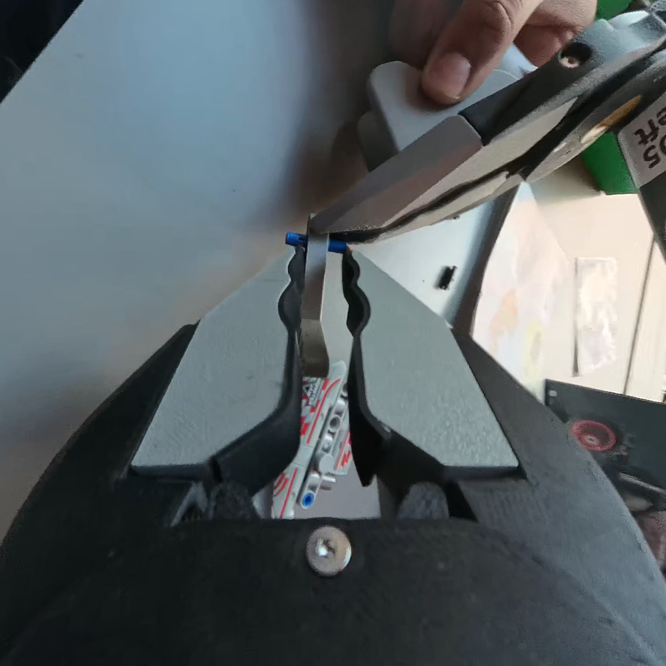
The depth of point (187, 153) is 13cm.
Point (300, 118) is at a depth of 16cm.
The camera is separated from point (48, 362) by 12cm.
